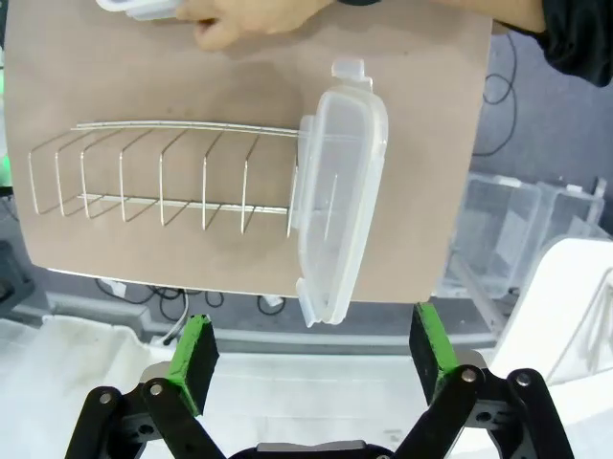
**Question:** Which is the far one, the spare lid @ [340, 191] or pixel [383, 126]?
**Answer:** The spare lid @ [340, 191]

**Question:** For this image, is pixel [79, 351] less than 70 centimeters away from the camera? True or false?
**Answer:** False

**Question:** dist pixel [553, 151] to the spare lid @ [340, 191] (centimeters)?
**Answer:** About 144.0 centimeters

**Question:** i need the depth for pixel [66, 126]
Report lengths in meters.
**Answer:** About 0.333 meters

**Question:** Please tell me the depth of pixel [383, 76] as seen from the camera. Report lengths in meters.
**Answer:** About 0.325 meters

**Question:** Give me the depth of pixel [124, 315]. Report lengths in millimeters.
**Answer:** About 1517 millimeters

